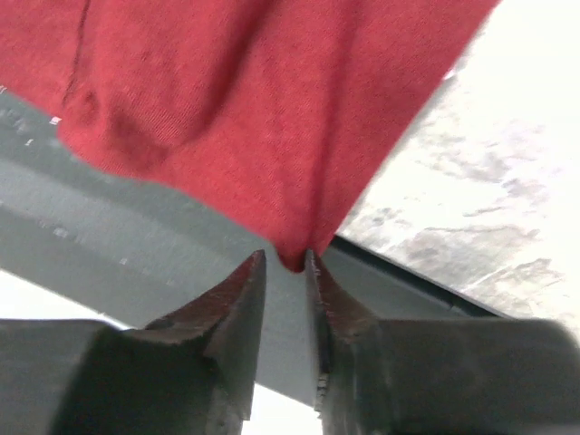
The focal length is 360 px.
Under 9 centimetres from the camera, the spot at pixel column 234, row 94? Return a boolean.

False

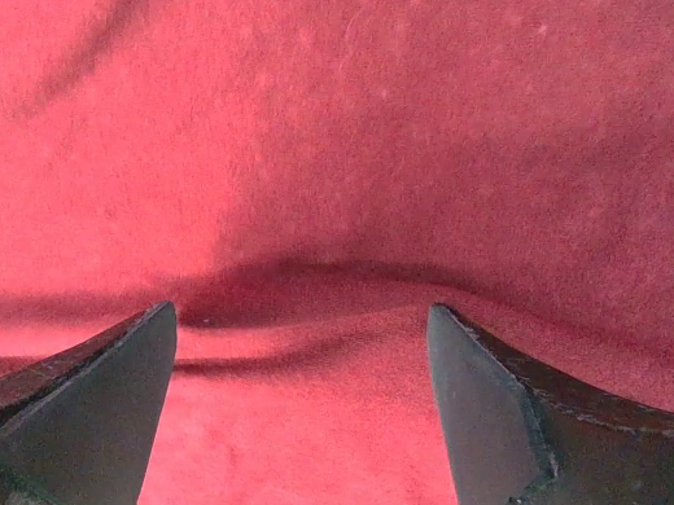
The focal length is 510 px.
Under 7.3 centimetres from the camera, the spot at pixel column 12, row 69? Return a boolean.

False

